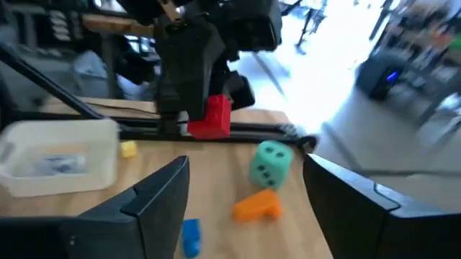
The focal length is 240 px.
range to the green die located at (272, 158) from gripper tips	0.421 meters
TCP delta to the orange brick located at (260, 205)	right by 0.051 meters; down by 0.255 meters; forward by 0.291 meters
the red die located at (212, 128) lateral displacement from the fingertips	left by 0.025 meters
the red die located at (212, 128) forward separation from the gripper tips along the tool axis	0.082 meters
